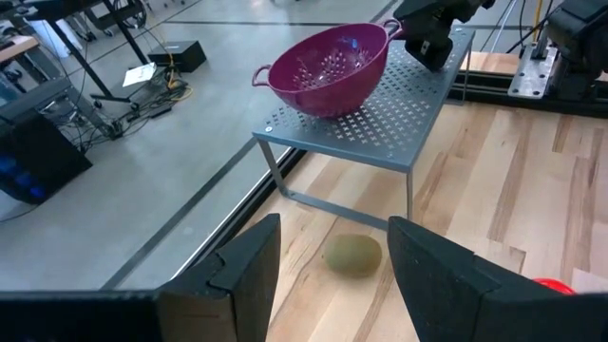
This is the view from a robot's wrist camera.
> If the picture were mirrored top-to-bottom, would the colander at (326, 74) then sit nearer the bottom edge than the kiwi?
yes
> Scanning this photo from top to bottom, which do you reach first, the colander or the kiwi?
the colander
